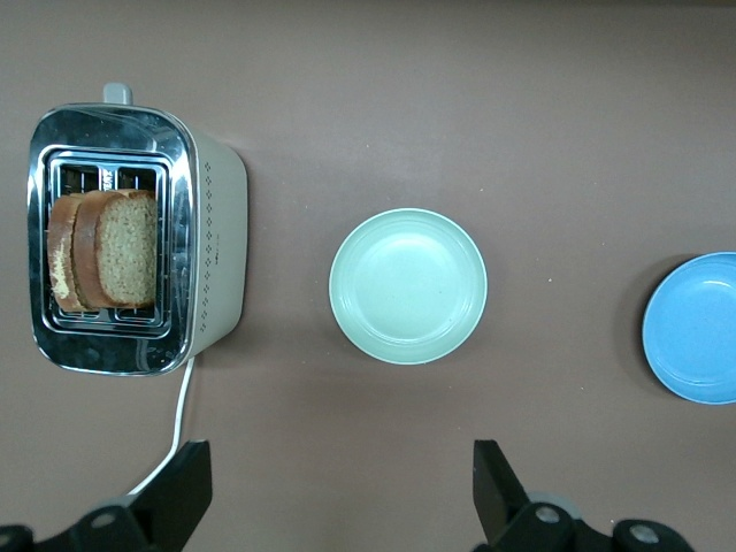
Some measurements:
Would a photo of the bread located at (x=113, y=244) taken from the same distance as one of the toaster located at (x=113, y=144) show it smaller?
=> yes
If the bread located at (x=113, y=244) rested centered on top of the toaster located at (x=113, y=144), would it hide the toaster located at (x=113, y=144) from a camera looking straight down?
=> no
